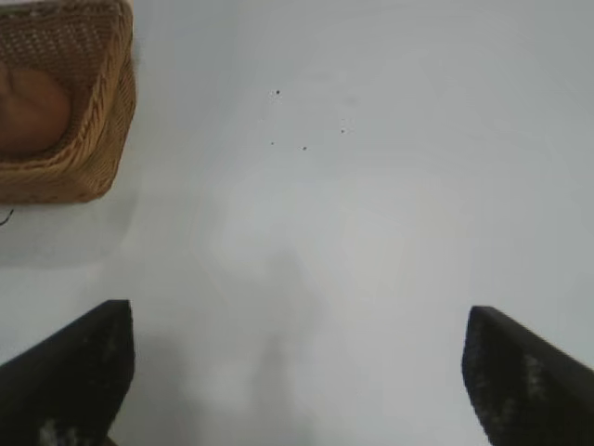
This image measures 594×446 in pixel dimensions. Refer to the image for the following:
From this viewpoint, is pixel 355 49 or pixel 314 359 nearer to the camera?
pixel 314 359

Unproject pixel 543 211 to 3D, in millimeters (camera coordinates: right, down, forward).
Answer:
(188, -1, 370)

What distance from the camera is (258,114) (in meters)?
0.457

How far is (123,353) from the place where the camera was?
0.114 metres

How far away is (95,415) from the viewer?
0.101 metres

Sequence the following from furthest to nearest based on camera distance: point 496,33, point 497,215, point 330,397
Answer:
point 496,33 > point 497,215 > point 330,397

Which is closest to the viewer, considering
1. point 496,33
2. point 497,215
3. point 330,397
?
point 330,397

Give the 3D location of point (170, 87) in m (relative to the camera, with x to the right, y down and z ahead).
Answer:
(-0.133, -0.128, 0.490)

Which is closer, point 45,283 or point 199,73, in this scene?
point 45,283

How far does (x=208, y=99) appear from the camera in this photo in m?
0.475

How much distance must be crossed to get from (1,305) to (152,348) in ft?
0.456

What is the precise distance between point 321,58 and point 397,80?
0.270 ft

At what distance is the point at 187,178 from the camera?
1.407ft

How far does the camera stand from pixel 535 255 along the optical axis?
1.159ft

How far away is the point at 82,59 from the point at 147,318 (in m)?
0.268

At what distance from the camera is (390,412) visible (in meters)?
0.312

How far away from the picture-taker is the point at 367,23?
1.642ft

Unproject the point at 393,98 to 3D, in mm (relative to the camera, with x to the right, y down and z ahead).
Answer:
(88, -106, 445)

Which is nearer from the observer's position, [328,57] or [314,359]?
[314,359]

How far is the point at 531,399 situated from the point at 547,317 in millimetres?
271

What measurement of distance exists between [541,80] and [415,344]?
27.2 cm

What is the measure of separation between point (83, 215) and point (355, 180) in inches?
9.51

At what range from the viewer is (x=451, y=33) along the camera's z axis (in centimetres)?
47.8
